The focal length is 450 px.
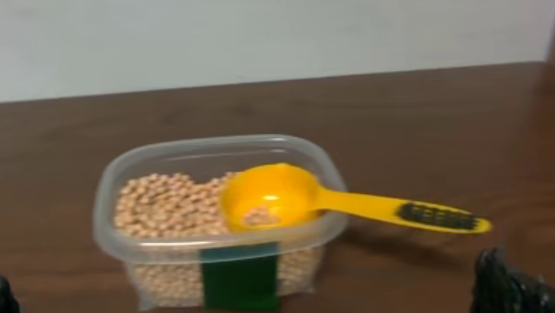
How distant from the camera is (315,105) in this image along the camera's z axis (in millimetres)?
568

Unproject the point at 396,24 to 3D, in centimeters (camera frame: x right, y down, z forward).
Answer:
(15.8, -17.8, 62.4)

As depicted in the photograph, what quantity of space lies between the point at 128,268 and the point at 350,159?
0.260 m

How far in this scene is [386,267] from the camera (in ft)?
1.105

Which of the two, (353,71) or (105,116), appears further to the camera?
(353,71)

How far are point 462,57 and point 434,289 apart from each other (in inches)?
17.73

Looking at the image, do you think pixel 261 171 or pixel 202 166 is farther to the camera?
pixel 202 166

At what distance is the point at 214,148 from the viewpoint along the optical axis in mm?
338

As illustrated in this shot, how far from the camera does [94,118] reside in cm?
52.8

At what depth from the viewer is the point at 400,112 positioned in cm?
55.2

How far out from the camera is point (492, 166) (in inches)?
17.97

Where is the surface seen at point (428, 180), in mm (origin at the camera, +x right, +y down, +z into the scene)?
(138, 22, 432)

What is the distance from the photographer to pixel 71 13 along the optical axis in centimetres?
52.4

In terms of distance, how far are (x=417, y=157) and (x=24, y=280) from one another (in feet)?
1.213

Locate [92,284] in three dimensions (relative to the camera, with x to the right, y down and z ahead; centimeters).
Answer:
(-13.1, 9.1, 31.0)

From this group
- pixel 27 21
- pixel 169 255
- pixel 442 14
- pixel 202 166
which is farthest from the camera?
pixel 442 14

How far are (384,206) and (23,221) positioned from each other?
0.964 feet

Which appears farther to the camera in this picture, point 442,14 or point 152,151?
point 442,14

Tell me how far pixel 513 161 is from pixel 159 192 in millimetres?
347

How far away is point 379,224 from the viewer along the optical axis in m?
0.377

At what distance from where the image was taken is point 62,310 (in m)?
0.290

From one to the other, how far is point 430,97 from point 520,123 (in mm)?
106

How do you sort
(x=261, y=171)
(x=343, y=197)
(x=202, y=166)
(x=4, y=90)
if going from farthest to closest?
(x=4, y=90) > (x=202, y=166) > (x=261, y=171) > (x=343, y=197)
